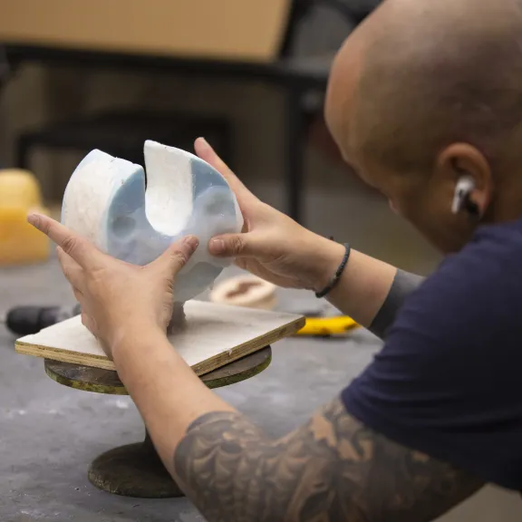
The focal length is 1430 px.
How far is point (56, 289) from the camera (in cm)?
213.7
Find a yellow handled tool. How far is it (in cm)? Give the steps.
Position in the image: (327, 325)
Opposite edges: (297, 332), (357, 323)
Apparent span = √((357 − 297)² + (332 − 323)²) = 61 px
Physical span ≈ 8.1 cm
Distance = focal length × physical span ÷ apparent span = 1430 × 8.1 ÷ 61 = 189.9 cm
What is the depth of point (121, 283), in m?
1.307
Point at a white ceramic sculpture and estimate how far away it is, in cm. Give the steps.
Position in the image: (152, 210)
Opposite edges: (67, 185), (239, 230)
Apparent span = √((239 − 67)² + (230 − 185)²) = 178 px
Physical span ≈ 17.7 cm
Distance = focal length × physical span ÷ apparent span = 1430 × 17.7 ÷ 178 = 142.2 cm
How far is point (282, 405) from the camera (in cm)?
166.9
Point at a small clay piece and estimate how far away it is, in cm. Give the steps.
Position in the image: (246, 293)
Opposite edges: (212, 290), (275, 294)
Apparent span = √((275 − 212)² + (294 − 290)²) = 63 px
Physical span ≈ 8.4 cm
Distance = focal length × physical span ÷ apparent span = 1430 × 8.4 ÷ 63 = 190.7 cm
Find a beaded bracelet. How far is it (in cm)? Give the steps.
Position in the image: (336, 275)
Opposite edges: (319, 298), (350, 246)
Apparent span = √((350 − 319)² + (298 − 246)²) = 61 px
Physical span ≈ 6.3 cm
Distance = focal length × physical span ÷ apparent span = 1430 × 6.3 ÷ 61 = 147.7 cm
